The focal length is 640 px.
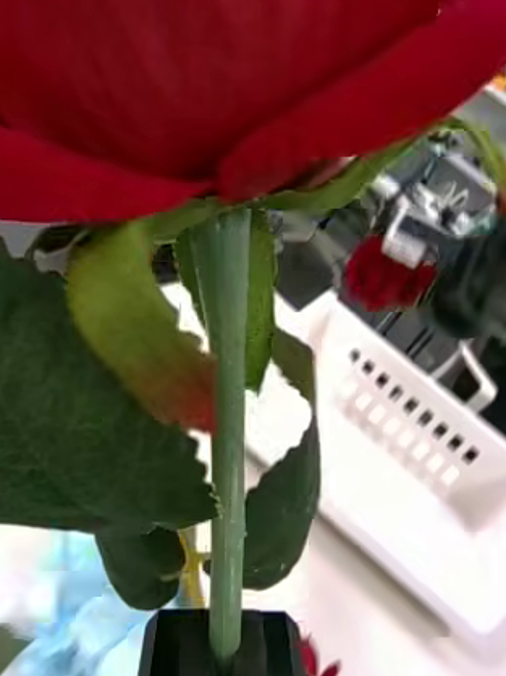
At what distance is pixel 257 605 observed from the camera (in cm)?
54.3

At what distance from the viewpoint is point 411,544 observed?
0.735 metres

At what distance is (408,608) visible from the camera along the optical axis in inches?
25.81

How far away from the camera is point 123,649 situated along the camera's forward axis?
33.4 centimetres

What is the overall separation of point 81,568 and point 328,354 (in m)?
0.576

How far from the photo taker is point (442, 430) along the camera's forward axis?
2.813 ft

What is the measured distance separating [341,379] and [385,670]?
393 millimetres

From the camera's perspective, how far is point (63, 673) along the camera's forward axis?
0.364 m

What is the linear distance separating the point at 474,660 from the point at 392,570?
12.3cm

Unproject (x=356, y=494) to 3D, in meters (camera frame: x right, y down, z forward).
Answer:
(0.119, 0.180, 0.747)

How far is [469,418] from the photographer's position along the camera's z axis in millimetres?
844

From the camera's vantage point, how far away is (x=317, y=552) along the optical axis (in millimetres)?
640

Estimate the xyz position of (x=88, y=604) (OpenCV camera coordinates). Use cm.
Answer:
(-8.7, 14.0, 33.5)

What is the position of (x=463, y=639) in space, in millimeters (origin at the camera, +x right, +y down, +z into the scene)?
(215, 309, 668)

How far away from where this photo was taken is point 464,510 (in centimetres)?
84.0
